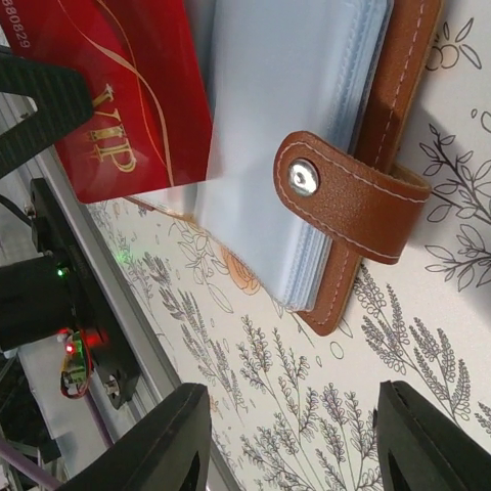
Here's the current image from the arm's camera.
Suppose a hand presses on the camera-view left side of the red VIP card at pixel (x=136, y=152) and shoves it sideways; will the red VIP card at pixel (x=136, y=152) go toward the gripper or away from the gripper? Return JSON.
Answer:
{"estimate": "toward the gripper"}
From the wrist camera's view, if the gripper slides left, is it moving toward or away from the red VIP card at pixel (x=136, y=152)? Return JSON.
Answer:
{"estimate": "toward"}
